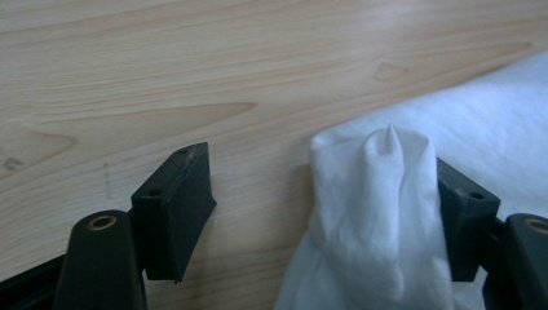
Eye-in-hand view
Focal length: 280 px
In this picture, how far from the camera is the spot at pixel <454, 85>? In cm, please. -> 14.5
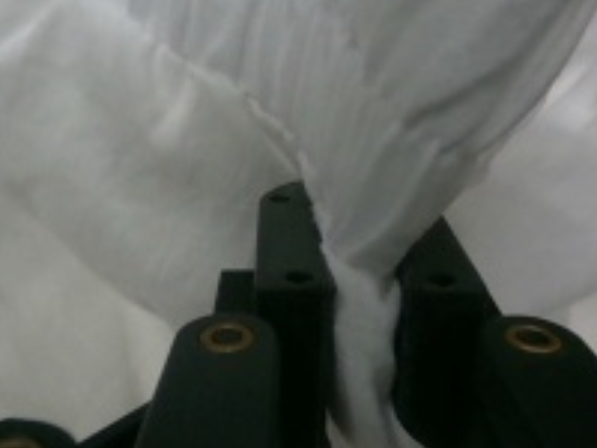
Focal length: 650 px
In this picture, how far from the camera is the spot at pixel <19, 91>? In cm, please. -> 12.3
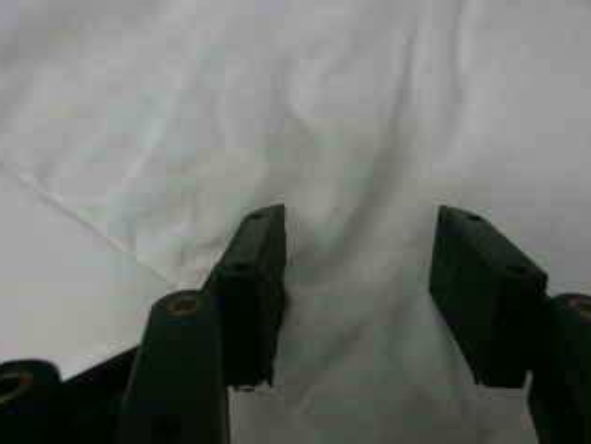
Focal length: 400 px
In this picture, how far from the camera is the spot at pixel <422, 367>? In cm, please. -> 10.4
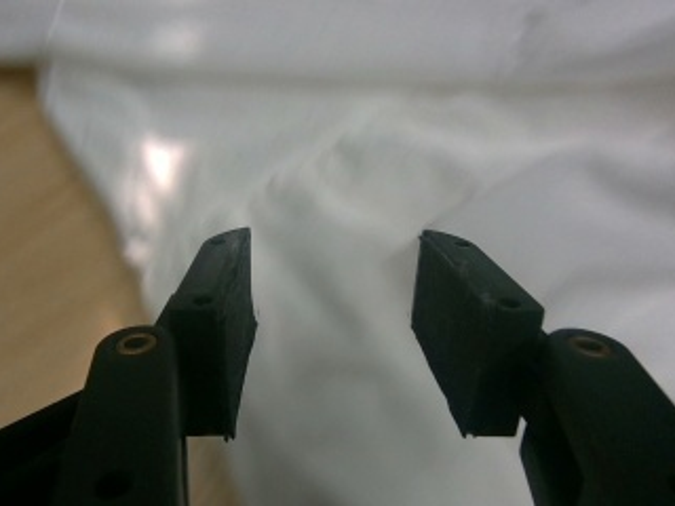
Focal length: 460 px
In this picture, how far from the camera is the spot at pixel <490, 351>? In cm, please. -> 7.8
